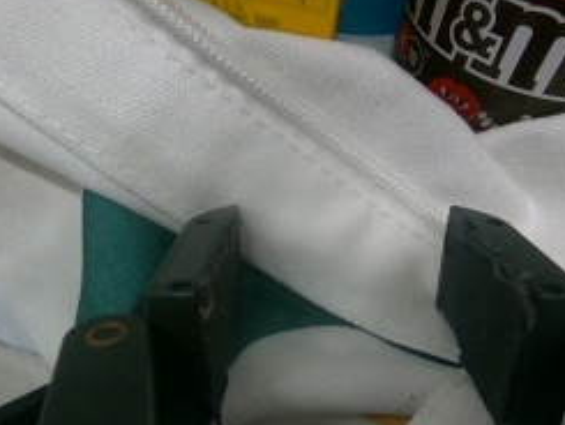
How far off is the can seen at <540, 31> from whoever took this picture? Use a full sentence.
The distance between the lens and the can seen at <540, 31> is 98 millimetres.
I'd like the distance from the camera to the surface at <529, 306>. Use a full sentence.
The distance between the camera and the surface at <529, 306> comes out to 64 millimetres.
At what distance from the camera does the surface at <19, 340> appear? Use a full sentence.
In this image, the depth of the surface at <19, 340> is roughly 108 millimetres.
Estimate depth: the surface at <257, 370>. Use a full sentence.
The depth at the surface at <257, 370> is 95 millimetres.
